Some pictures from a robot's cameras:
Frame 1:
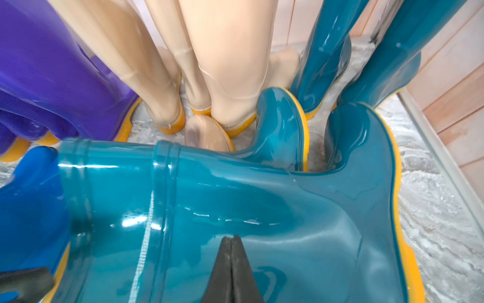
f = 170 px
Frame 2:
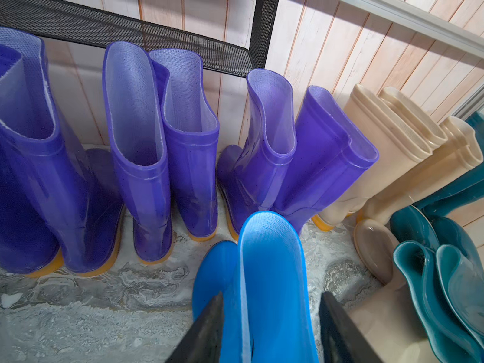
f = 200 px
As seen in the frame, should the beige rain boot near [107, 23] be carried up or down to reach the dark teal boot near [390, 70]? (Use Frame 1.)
down
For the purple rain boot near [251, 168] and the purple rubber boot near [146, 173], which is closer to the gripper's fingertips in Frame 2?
the purple rubber boot
